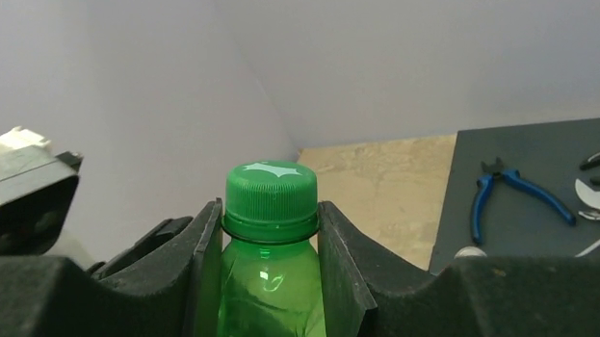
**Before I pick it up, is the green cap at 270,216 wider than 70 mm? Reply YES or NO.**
NO

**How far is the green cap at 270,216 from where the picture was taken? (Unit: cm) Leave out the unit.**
12.2

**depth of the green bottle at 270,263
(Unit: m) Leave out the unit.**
0.123

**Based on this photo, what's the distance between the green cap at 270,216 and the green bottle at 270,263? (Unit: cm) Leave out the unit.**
1.4

